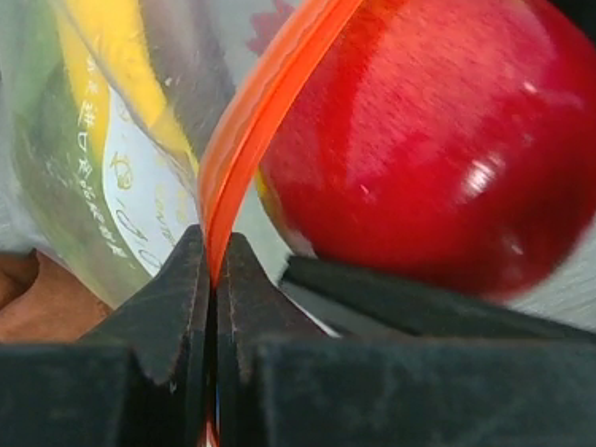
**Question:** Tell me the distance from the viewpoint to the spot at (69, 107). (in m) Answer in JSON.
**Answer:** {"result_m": 0.297}

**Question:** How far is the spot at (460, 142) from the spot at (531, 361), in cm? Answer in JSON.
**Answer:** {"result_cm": 8.5}

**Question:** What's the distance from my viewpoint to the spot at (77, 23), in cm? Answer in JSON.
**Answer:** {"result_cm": 29.1}

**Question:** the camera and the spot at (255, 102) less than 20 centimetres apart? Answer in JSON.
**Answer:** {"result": true}

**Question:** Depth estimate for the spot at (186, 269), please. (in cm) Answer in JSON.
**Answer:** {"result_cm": 11.4}

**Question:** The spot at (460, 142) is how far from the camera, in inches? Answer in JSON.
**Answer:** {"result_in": 4.6}

